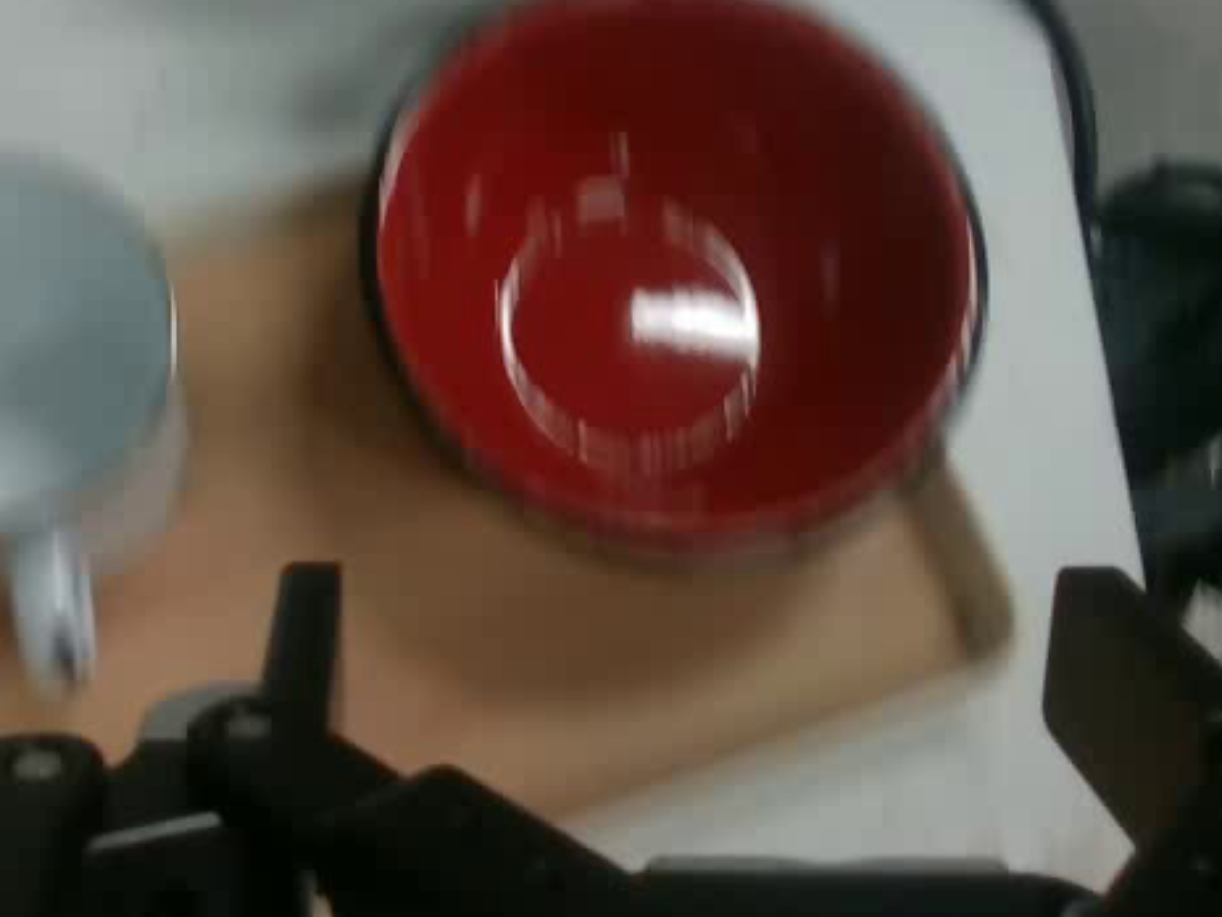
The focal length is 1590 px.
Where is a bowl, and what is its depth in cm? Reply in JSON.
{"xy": [670, 254], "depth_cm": 45.6}
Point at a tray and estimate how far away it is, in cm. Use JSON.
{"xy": [370, 612], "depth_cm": 42.5}
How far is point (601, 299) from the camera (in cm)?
45.1
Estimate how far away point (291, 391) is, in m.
0.45
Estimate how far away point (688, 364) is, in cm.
44.5
